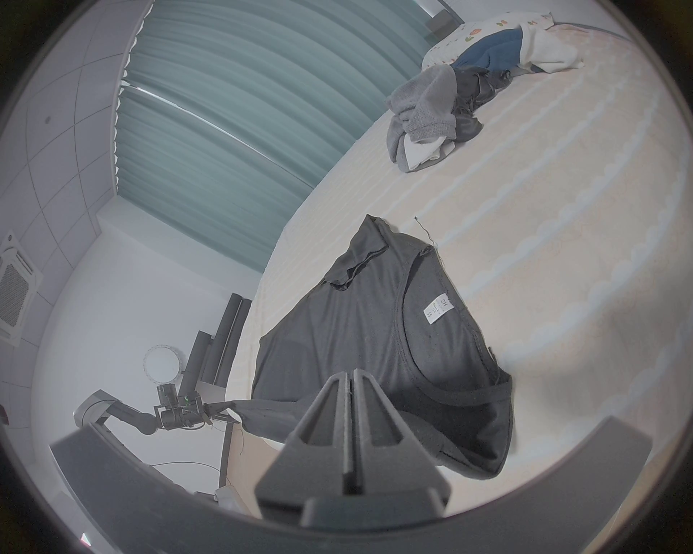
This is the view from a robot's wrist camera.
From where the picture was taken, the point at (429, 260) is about 8.8 inches away.
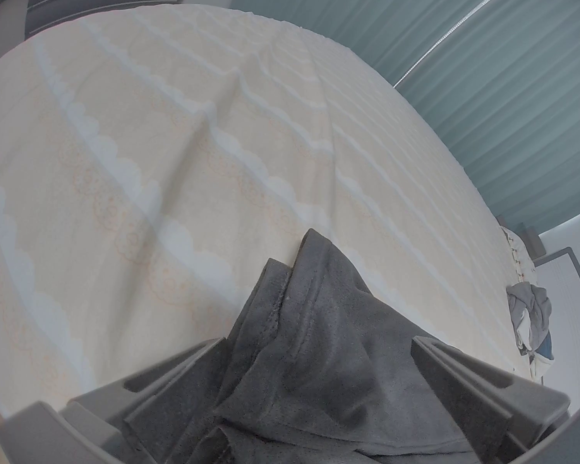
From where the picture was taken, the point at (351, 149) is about 9.2 inches away.
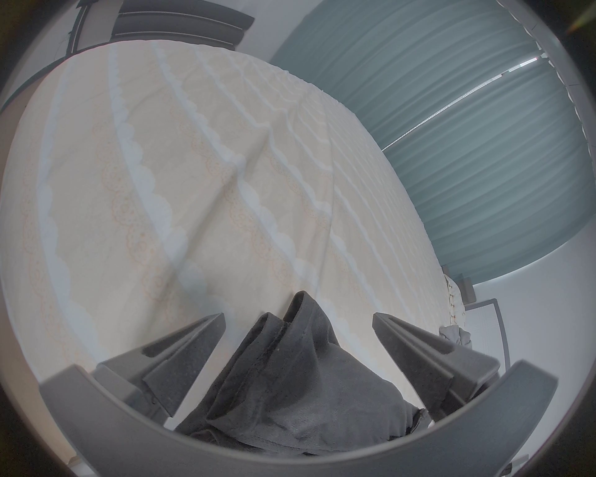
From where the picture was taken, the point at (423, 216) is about 49.4 inches away.
